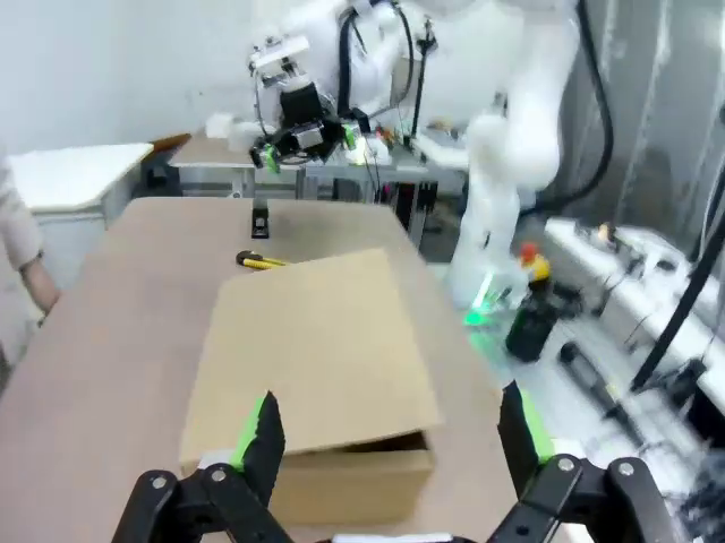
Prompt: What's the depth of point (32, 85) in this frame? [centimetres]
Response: 122.1 cm

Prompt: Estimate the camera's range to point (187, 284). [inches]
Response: 22.6 in

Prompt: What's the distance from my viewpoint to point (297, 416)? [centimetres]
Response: 26.5 cm

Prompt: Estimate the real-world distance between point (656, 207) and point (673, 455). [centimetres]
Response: 263.6 cm

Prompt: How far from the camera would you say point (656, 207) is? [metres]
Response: 2.461 m

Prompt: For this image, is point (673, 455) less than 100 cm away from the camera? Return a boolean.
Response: true

